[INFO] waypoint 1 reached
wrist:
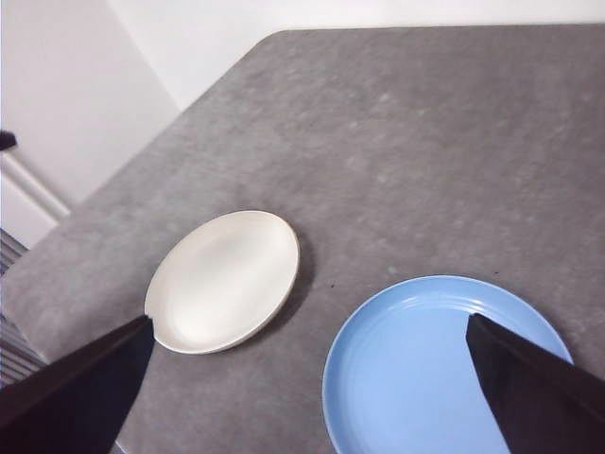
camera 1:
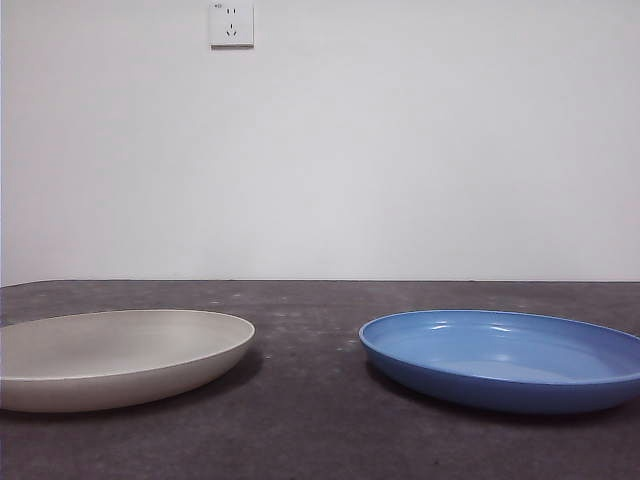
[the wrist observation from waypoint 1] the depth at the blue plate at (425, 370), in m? 0.375 m
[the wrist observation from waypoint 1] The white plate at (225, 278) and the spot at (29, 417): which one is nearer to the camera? the spot at (29, 417)
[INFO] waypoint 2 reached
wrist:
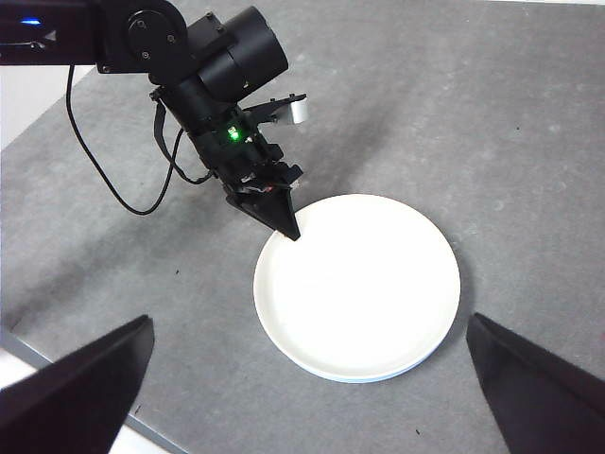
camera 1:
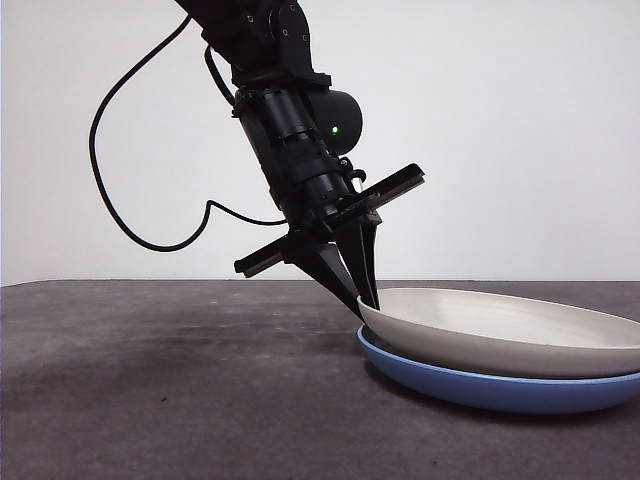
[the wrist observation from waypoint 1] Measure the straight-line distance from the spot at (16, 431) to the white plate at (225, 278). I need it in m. 0.463 m
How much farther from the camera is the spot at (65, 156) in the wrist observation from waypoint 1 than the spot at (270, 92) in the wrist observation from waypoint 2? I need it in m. 0.571 m
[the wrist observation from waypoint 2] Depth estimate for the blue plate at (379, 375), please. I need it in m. 0.384 m
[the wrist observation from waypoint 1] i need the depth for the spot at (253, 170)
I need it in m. 0.660 m
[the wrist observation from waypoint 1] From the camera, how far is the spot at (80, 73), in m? 1.223 m
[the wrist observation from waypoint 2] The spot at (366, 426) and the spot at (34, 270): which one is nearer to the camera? the spot at (366, 426)
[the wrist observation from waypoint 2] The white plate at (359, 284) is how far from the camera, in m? 0.456 m
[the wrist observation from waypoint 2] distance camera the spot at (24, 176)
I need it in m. 0.689 m
